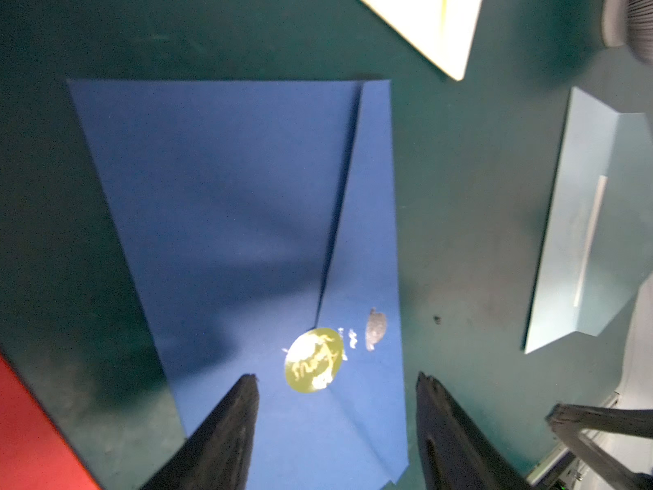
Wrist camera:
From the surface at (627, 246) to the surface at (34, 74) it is 414 millimeters.
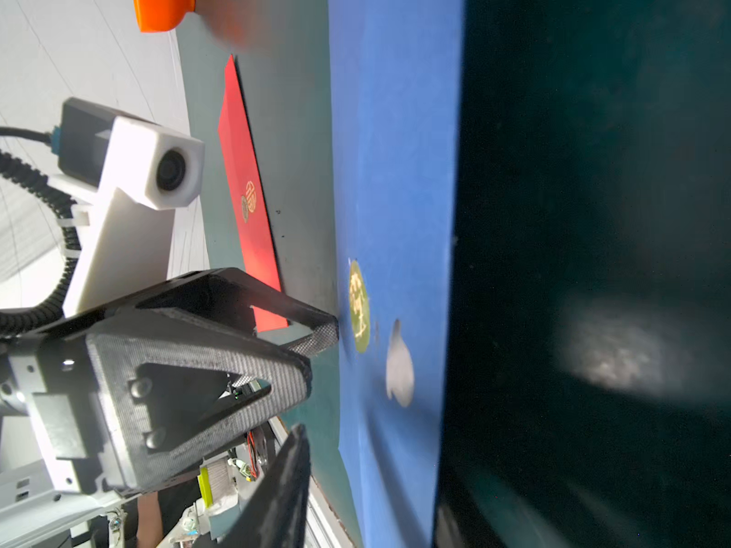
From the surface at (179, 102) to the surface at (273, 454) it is 577 millimeters.
